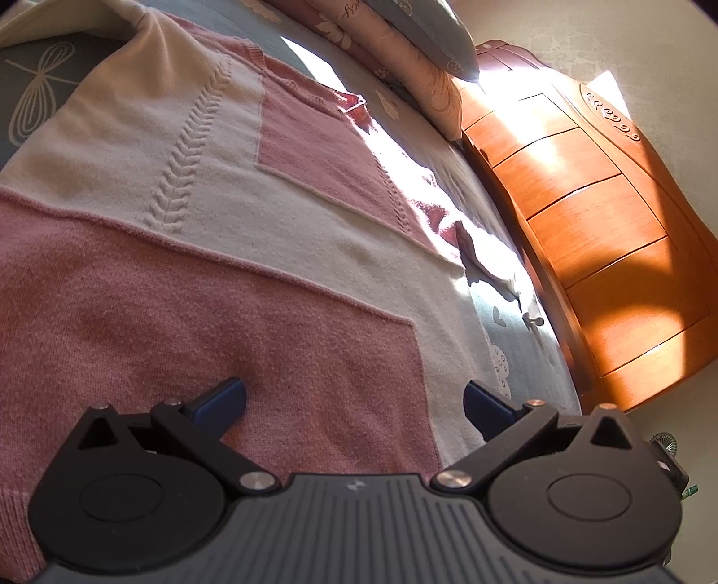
- By what amount is the surface at [553, 381] deeper than the surface at [403, 267] (inches)? Answer in JSON.
- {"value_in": 9.8}
- I'd like the distance from the camera to the wooden headboard at pixel [597, 224]. [inches] Answer in JSON.
- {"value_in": 30.4}
- quick q: the surface at [312, 439] under 10 inches from the cam? Answer in JSON.
- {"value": true}
